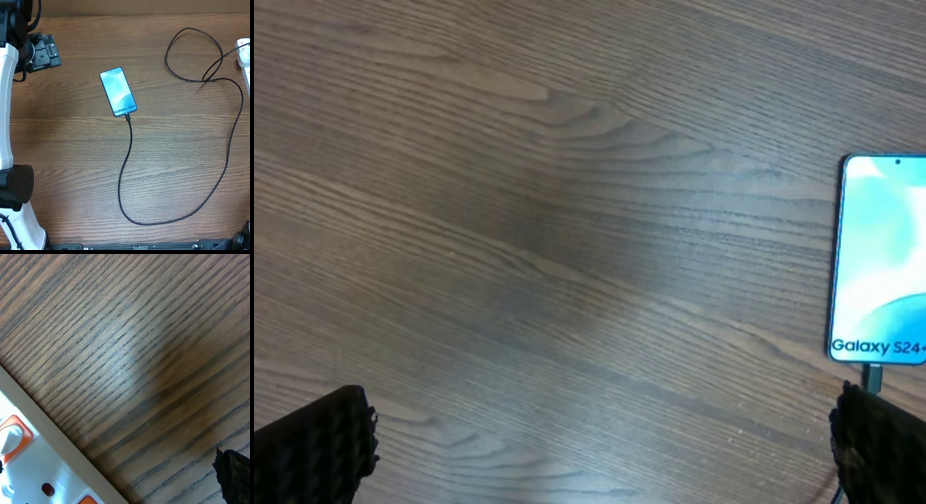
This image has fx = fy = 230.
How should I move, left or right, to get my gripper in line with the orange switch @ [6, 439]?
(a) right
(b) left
b
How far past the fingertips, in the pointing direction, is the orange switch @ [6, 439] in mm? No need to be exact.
17 mm.
